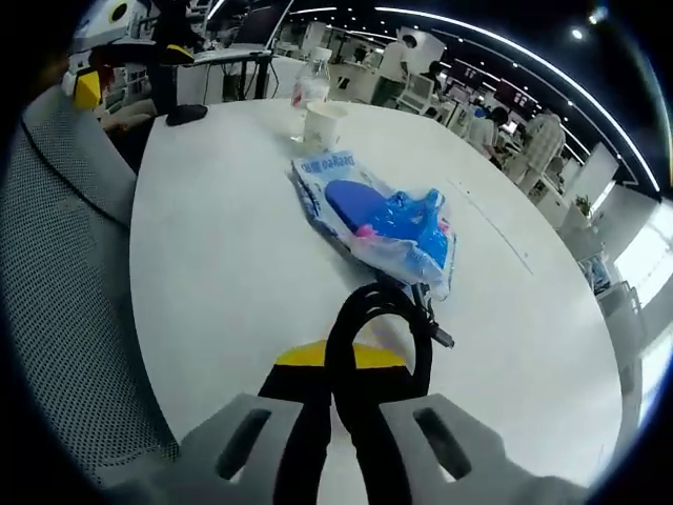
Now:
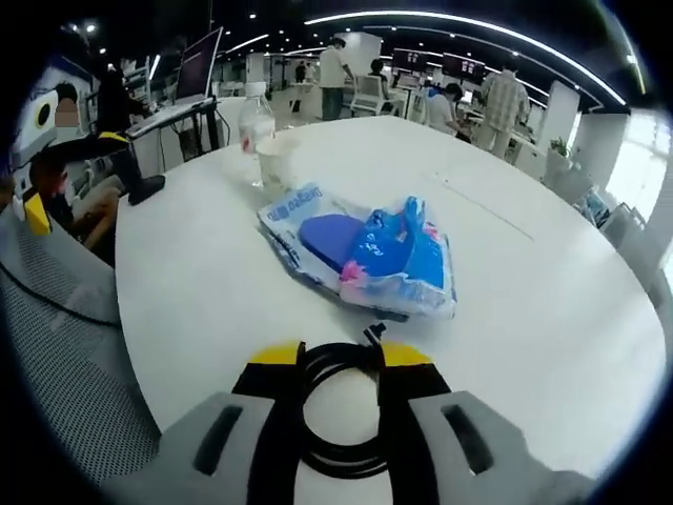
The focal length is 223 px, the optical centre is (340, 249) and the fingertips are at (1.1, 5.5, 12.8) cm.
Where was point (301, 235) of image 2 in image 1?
[326, 191]
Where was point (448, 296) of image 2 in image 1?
[445, 281]
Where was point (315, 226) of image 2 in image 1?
[342, 188]
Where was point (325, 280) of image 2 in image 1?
[340, 233]
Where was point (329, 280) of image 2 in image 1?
[343, 235]
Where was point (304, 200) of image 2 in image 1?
[337, 163]
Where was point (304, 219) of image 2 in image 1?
[332, 179]
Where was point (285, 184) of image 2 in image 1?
[324, 145]
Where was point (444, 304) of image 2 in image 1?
[440, 285]
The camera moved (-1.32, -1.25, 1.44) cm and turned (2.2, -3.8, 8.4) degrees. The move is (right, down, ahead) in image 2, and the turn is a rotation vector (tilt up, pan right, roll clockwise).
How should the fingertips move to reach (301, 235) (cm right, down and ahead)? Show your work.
In image 1: (326, 191)
Lens distortion: too large to triangulate
Depth by eye: about 22.3 cm
Right of the camera = (x - centre x) * depth / focal length = (301 - 340) * 22.3 / 223 = -3.9 cm
Down from the camera = (y - centre y) * depth / focal length = (235 - 249) * 22.3 / 223 = -1.4 cm
Offset = (right, down, depth) - fingertips = (-3.9, -1.4, 22.3) - (1.1, 5.5, 12.8) = (-5.0, -6.9, 9.5) cm
If I closed now, would that point be between the fingertips? no
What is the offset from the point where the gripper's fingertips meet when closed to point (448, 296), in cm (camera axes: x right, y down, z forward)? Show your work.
In image 1: (445, 281)
Lens distortion: too large to triangulate
Depth by eye: about 14.8 cm
Right of the camera: about 8.0 cm
Down from the camera: about 3.4 cm
Offset = (right, down, depth) - fingertips = (8.0, 3.4, 14.8) - (1.1, 5.5, 12.8) = (6.9, -2.1, 2.0) cm
If I closed now, would that point be between the fingertips? no
